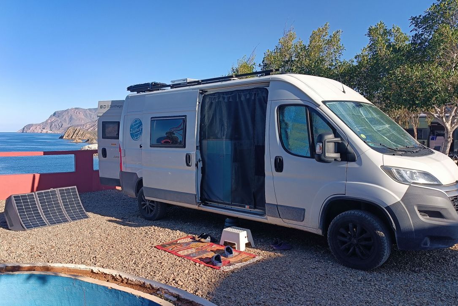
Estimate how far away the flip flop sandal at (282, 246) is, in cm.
604.7
